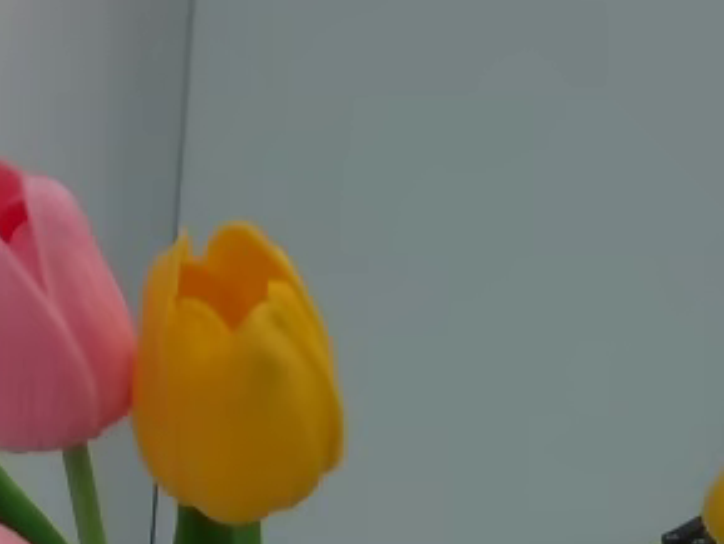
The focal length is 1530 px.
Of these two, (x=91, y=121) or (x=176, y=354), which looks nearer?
(x=176, y=354)

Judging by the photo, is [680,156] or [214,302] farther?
[680,156]

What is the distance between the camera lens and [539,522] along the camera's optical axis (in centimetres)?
99.1

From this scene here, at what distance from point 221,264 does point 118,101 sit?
73.0 cm

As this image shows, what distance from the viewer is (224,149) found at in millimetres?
1029

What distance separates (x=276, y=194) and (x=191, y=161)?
6.5cm

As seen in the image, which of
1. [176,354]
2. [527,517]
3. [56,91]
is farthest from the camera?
[527,517]

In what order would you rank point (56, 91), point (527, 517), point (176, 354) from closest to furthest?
point (176, 354) → point (56, 91) → point (527, 517)

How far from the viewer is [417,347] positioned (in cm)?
100.3

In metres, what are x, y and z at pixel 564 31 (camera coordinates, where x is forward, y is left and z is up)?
(0.950, -0.122, 0.144)

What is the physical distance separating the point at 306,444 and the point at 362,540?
2.676 ft

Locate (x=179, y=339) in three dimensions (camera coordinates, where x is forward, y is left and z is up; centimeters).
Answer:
(22.5, 2.7, -1.0)

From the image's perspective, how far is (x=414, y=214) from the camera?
994 millimetres

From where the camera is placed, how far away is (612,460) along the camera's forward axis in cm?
97.0

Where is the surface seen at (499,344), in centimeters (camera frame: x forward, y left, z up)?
(98.6, -8.8, -4.7)

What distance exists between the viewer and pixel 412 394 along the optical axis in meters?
1.01

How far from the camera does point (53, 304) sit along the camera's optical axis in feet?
0.76

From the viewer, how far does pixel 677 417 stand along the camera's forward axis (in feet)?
3.13

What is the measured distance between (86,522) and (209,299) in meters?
0.05

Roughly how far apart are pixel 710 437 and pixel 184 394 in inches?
30.15

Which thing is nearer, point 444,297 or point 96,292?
point 96,292

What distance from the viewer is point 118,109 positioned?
0.95 metres

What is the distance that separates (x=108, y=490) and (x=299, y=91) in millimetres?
296
